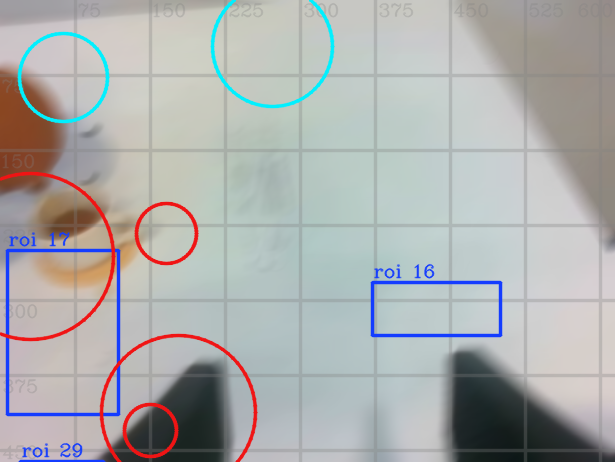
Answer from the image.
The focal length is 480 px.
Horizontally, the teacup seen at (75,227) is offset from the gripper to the left.
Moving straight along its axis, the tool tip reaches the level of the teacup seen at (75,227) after 208mm.
